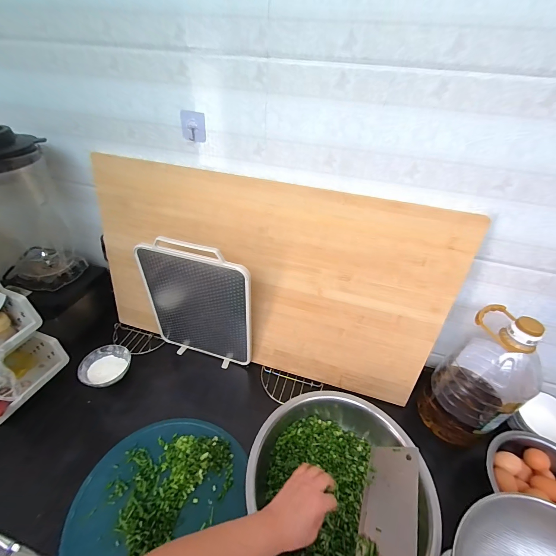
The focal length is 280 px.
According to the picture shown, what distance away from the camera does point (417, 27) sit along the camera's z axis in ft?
1.335

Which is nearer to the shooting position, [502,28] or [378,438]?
[502,28]

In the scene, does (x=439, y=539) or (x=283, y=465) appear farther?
(x=283, y=465)

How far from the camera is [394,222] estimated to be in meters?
0.547

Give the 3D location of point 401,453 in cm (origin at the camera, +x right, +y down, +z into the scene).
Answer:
(20.6, 29.1, 46.8)

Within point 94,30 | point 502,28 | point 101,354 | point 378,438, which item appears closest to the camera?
point 502,28

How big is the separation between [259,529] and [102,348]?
24.66 inches

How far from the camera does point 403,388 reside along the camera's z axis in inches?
28.23

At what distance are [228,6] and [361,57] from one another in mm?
231

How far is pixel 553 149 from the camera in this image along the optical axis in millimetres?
443

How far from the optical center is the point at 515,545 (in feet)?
1.516

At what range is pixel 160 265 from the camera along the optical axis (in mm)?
667

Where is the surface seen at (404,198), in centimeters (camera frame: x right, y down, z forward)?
(24.2, -15.3, 54.0)

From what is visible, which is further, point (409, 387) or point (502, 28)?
point (409, 387)

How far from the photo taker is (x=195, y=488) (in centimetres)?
57.5

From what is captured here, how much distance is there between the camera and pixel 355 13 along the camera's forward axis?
0.417 m

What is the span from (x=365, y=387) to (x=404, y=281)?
1.081ft

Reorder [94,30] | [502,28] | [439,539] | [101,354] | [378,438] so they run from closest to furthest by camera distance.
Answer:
[502,28] < [439,539] < [94,30] < [378,438] < [101,354]

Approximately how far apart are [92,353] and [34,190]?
1.432ft

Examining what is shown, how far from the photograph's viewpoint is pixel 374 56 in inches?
17.33

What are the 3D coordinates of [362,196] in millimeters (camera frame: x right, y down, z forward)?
(165, -159, 551)

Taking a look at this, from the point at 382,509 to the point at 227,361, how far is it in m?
0.516

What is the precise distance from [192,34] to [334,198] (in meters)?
0.382
